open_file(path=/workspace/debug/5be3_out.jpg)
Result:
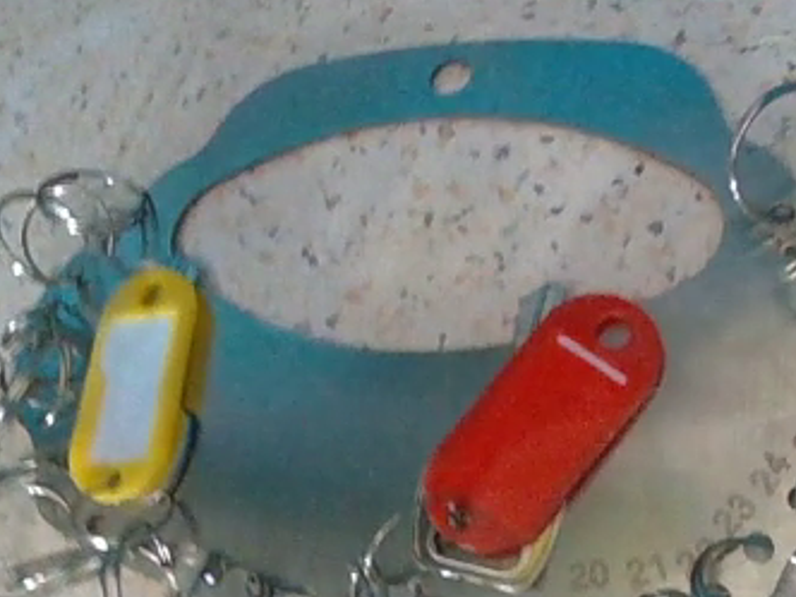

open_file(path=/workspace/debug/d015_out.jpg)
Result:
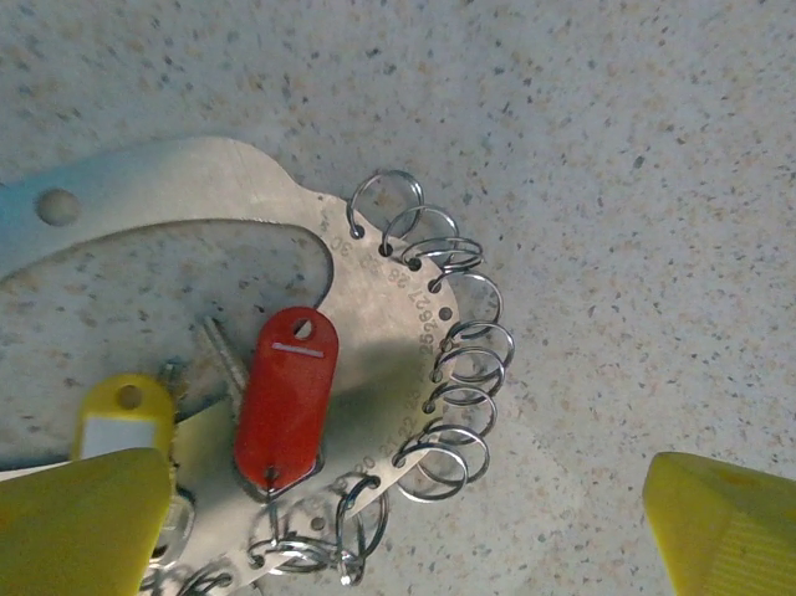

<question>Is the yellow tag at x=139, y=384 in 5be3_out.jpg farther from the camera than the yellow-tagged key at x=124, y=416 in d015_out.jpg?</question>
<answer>Yes.</answer>
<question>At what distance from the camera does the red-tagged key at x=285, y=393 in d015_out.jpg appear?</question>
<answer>~129 mm.</answer>
